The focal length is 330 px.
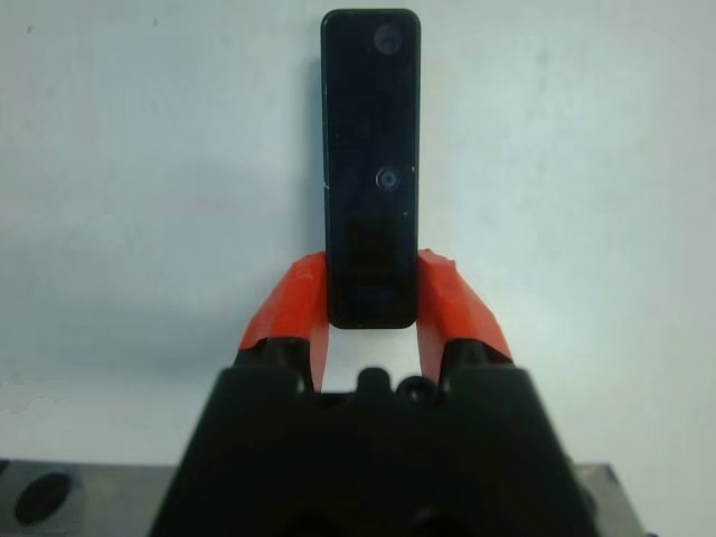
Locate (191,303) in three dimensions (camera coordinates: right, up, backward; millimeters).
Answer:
(-65, -5, -122)

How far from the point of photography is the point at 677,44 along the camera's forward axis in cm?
10.9

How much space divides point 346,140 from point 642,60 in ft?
0.347

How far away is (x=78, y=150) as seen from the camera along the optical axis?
109 mm

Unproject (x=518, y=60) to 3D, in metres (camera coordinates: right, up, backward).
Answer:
(0.049, 0.075, -0.108)

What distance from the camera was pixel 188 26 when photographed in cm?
10.3

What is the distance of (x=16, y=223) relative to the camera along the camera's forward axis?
11.3cm

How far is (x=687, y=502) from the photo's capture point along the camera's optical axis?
15.6 centimetres

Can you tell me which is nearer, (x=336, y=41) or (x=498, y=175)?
(x=336, y=41)

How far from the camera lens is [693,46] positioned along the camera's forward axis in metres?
0.109

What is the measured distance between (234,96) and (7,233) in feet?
0.310

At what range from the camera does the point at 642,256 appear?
0.125 metres

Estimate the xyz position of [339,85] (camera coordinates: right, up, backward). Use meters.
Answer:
(-0.008, 0.058, -0.094)

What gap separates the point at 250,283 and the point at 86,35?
0.093 meters

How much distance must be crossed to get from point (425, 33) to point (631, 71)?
0.072m

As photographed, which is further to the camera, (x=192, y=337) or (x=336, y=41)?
(x=192, y=337)

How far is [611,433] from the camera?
142 mm

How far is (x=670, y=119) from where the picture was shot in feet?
0.377

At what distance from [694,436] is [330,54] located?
21.3cm

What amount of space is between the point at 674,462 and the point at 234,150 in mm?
227
